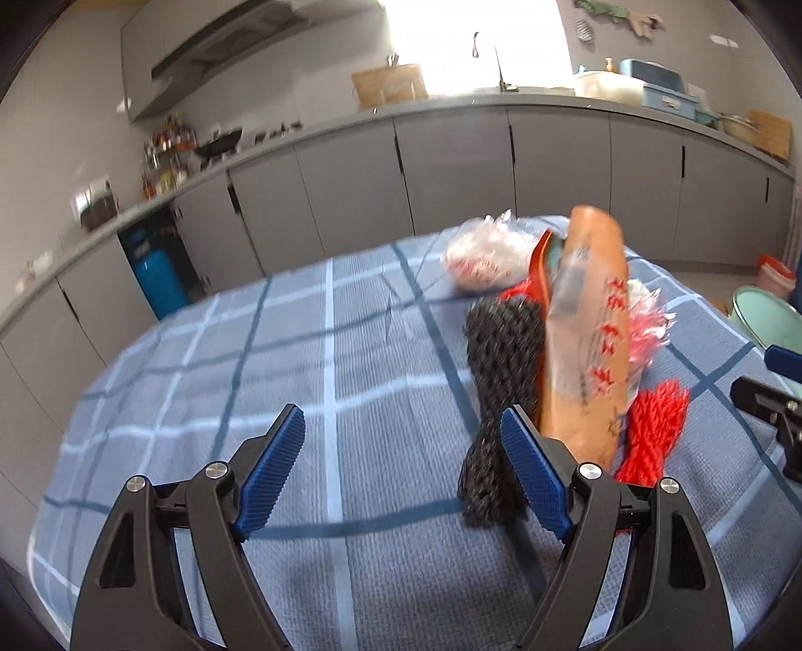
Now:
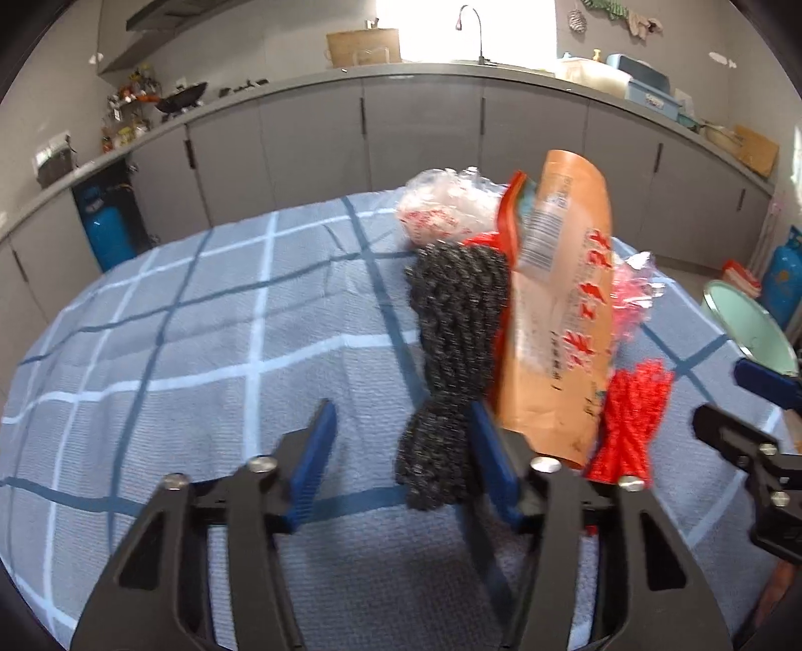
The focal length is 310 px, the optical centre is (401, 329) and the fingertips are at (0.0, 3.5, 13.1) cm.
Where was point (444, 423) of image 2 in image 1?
[492, 447]
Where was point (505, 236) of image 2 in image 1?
[537, 287]
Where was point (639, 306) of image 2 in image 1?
[656, 336]
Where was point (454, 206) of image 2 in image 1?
[494, 250]
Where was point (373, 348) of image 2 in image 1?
[433, 387]
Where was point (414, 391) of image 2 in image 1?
[469, 422]
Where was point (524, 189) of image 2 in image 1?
[551, 243]
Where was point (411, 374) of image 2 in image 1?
[466, 407]
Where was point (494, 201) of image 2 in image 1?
[528, 246]
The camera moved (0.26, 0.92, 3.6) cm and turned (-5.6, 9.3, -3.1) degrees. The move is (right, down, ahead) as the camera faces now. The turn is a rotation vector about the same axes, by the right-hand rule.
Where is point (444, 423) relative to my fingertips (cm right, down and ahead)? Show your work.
In image 1: (492, 447)
Lens distortion: too large to triangulate
Depth by eye ≈ 11.3 cm
Right of the camera ≈ 1.6 cm
Down from the camera ≈ 3.6 cm
Offset = (right, down, depth) − fingertips = (1.6, 3.6, 11.3) − (0.0, 3.5, 13.1) = (1.6, 0.1, -1.8) cm
Between the fingers? yes
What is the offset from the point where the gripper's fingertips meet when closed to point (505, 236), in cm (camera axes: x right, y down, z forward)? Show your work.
In image 1: (537, 287)
Lens distortion: too large to triangulate
Depth by eye ≈ 14.8 cm
Right of the camera ≈ 5.3 cm
Down from the camera ≈ -4.7 cm
Offset = (right, down, depth) − fingertips = (5.3, -4.7, 14.8) − (0.0, 3.5, 13.1) = (5.3, -8.2, 1.7) cm
Between the fingers? no
